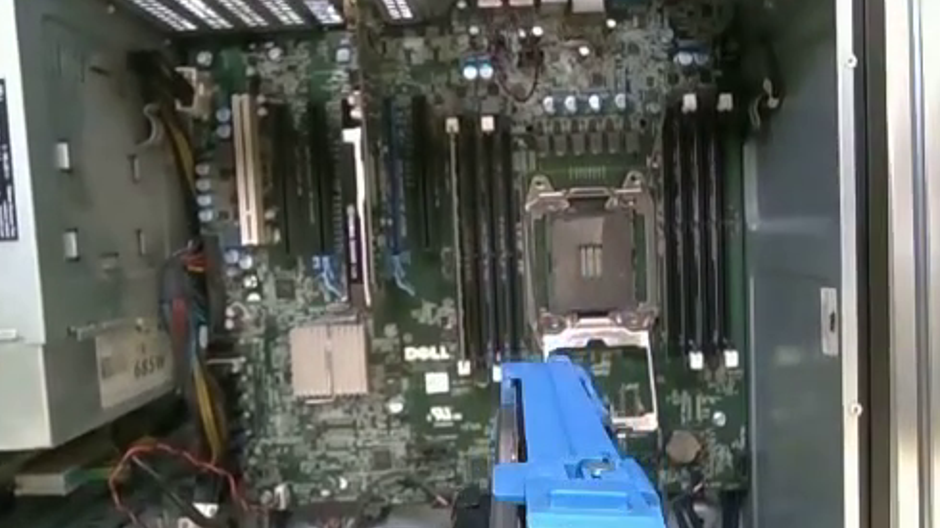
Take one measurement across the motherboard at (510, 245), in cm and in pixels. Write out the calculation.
Actual size ≈ 31.2 cm
Endpoints: (216, 267), (741, 228)
Size in pixels = √((741 - 216)² + (267 - 228)²) = 526 px
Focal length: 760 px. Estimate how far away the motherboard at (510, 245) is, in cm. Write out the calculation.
Distance = focal length · actual size / size in pixels = 760 · 31.2 / 526 = 45.1 cm
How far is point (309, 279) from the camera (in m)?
0.453
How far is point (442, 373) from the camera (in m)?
0.456
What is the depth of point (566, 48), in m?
0.442
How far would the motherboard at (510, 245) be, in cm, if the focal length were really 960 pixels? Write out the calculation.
Distance = focal length · actual size / size in pixels = 960 · 31.2 / 526 = 56.9 cm
